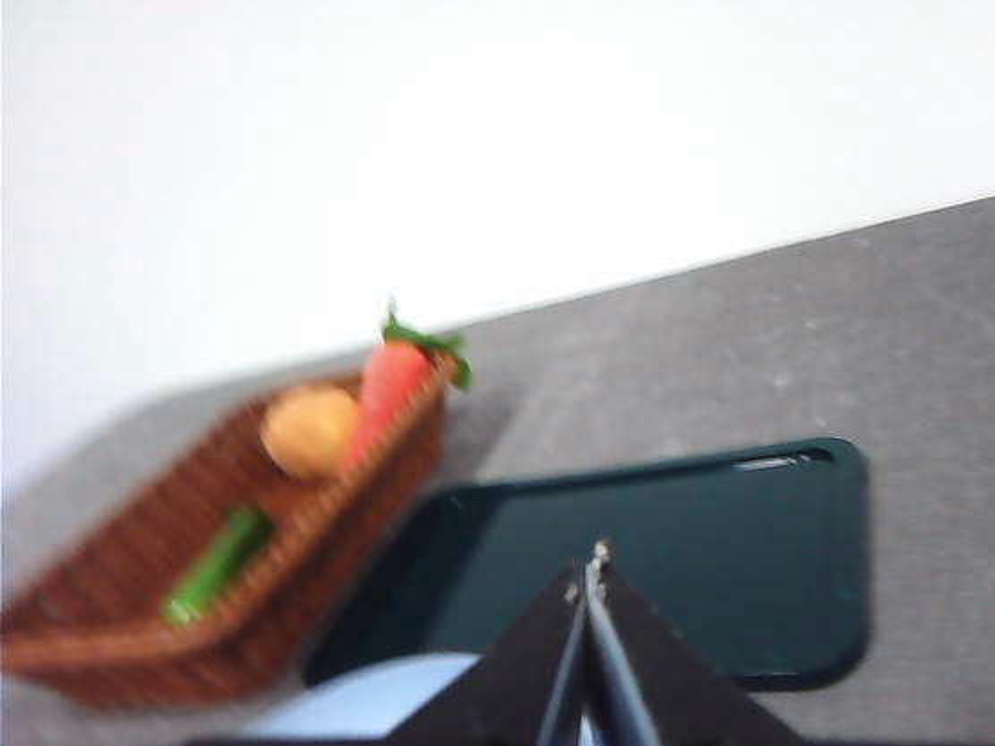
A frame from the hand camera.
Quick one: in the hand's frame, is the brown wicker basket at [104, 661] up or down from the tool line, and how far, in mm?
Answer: In the gripper frame, the vertical correction needed to align with the brown wicker basket at [104, 661] is 155 mm down.
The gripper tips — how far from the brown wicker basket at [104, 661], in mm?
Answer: The fingertips are 322 mm from the brown wicker basket at [104, 661].
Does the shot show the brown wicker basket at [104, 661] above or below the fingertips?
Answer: In the shot, the brown wicker basket at [104, 661] is below the fingertips.
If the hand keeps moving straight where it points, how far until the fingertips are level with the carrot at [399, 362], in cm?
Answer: Estimated 41.8 cm.
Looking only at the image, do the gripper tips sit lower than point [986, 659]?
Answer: No.
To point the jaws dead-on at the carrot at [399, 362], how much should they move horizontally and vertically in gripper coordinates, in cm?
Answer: The sideways and vertical offset from the gripper's axis to the carrot at [399, 362] is 12.8 cm to the left and 8.7 cm down.
